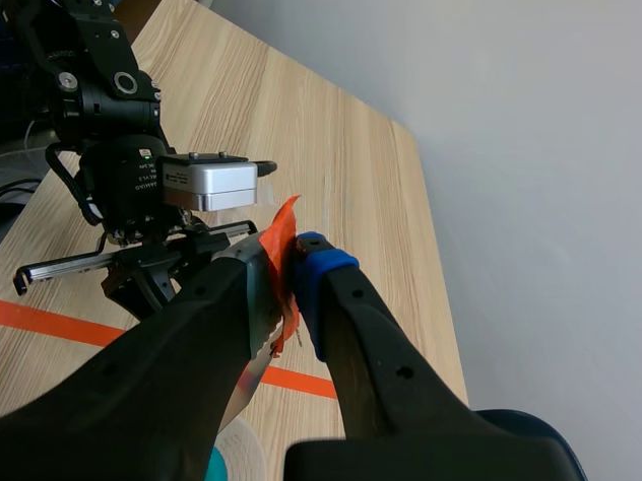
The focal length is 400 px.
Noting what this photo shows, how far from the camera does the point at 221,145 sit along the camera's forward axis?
1.923 ft

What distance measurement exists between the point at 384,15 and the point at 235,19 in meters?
0.444

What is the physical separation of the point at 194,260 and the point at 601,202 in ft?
2.822

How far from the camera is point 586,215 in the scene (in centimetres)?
83.2

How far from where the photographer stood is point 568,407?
105.5 cm

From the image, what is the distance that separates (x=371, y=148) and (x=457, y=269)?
44.4 centimetres

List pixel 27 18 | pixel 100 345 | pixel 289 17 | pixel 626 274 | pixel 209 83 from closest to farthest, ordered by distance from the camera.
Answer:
pixel 27 18 < pixel 100 345 < pixel 209 83 < pixel 626 274 < pixel 289 17

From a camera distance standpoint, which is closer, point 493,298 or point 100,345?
point 100,345

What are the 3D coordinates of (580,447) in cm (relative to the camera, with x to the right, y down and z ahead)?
(72.4, 57.8, 108.5)

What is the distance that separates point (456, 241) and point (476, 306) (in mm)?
201

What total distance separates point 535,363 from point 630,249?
40.0cm

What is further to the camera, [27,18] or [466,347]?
[466,347]

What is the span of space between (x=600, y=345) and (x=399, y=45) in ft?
2.794

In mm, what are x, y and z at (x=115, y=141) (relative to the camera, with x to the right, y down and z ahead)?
(-130, -62, 251)

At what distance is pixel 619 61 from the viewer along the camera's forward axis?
0.693 m

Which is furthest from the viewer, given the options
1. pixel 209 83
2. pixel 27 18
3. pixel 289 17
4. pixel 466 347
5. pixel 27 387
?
pixel 466 347

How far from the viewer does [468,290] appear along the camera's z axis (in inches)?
41.94

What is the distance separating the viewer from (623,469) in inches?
41.02

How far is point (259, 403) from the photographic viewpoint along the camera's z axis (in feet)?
1.351

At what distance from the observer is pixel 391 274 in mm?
637

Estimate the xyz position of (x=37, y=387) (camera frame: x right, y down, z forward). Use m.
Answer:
(-0.229, 0.118, 0.320)

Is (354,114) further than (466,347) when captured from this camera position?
No

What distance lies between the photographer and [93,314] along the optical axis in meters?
0.372
